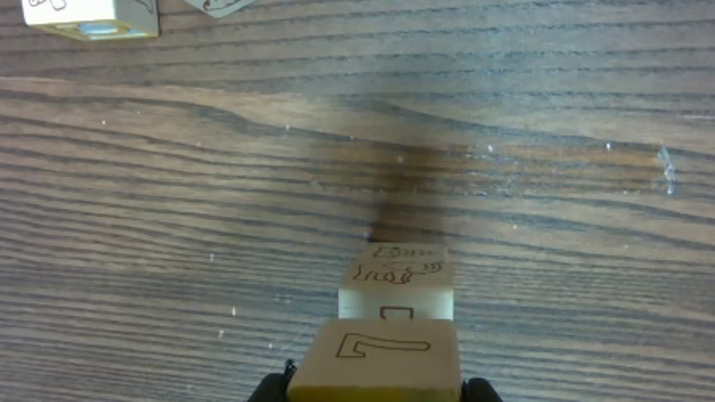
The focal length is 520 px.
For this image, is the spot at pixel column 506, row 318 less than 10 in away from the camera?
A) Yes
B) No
A)
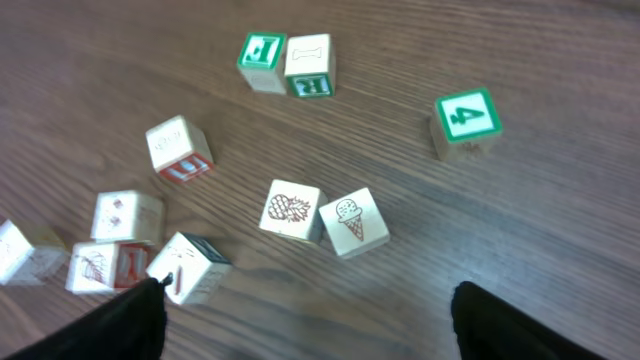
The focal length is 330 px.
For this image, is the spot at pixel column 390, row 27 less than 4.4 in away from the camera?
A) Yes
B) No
B)
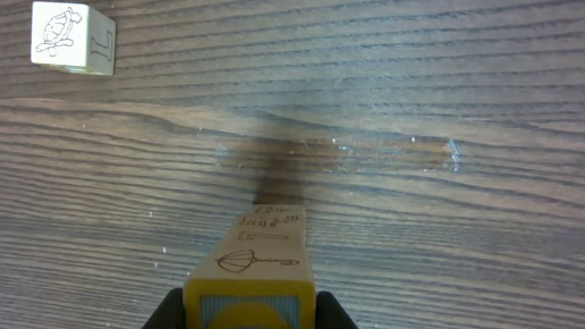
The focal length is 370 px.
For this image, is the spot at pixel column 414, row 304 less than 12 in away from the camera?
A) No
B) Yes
B)
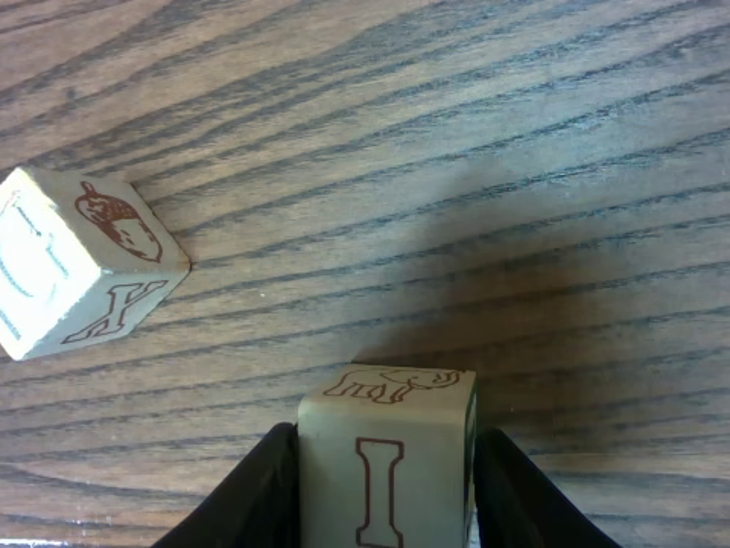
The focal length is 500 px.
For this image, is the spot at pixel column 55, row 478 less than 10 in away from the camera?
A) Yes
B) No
A)
